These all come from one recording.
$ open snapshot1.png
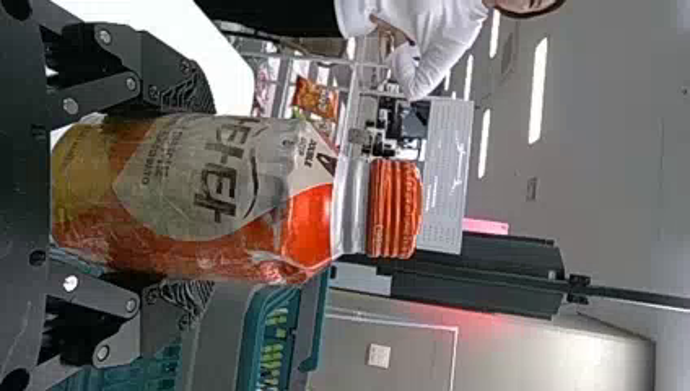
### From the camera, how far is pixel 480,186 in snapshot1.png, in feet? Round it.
~20 ft.

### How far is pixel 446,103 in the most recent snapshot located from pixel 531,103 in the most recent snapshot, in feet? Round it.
~11 ft.

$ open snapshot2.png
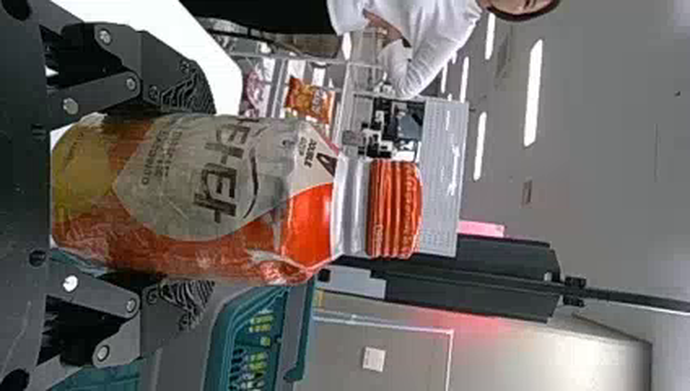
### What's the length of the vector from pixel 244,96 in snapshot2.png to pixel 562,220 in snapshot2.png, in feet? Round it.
~10 ft.

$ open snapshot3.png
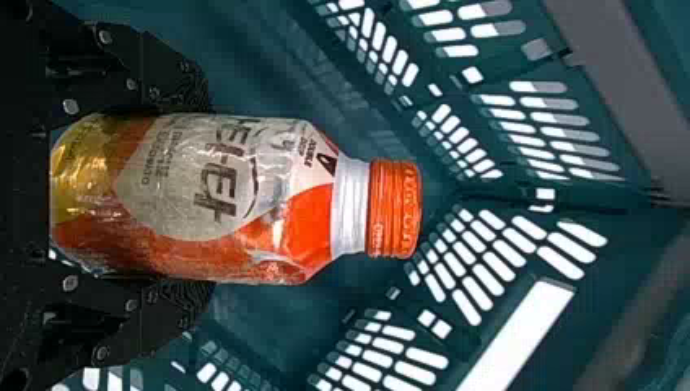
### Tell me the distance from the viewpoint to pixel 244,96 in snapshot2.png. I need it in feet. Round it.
~5 ft.

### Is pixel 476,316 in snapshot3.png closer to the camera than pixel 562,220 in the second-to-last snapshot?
Yes.

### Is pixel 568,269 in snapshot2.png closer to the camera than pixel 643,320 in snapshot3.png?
No.

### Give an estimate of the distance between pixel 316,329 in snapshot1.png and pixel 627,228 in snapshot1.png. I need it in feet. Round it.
~9 ft.

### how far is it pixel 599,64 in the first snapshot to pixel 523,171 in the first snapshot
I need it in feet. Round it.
~5 ft.

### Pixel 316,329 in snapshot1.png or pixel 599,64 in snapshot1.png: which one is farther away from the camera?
Pixel 599,64 in snapshot1.png.

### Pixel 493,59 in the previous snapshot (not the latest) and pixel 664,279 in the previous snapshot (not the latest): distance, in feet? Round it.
~18 ft.

